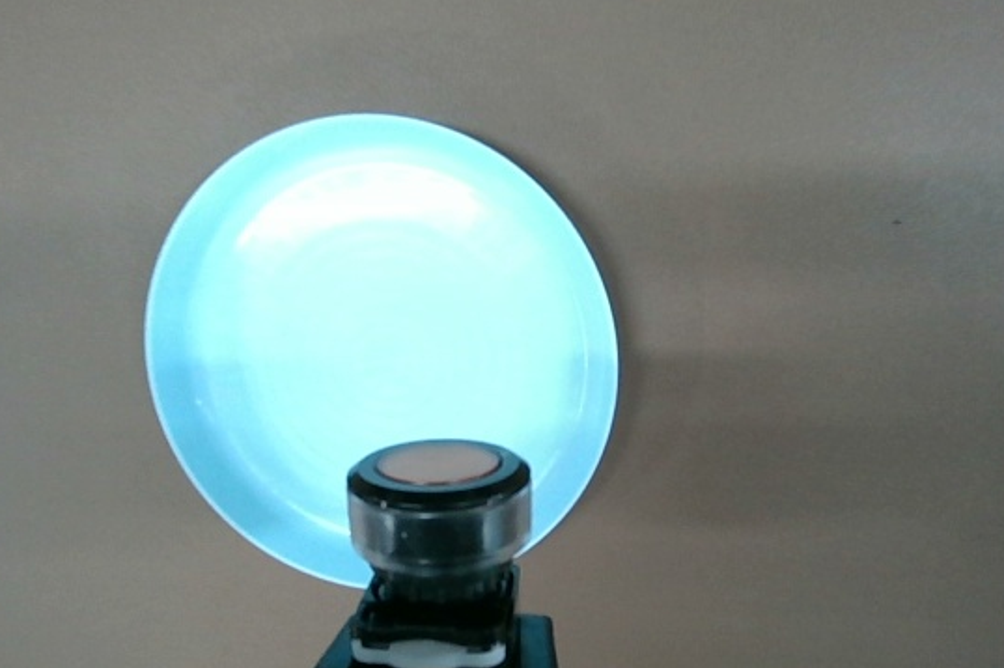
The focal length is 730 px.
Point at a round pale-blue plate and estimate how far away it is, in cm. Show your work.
Location: (336, 310)
Edges: (151, 393), (607, 295)
Apparent size = √((607 - 151)² + (393 - 295)²) = 466 px
True size ≈ 18.3 cm
Depth = focal length × true size / apparent size = 730 × 18.3 / 466 = 28.7 cm
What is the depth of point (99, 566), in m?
0.34
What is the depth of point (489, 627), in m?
0.13
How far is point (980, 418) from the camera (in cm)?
27.0
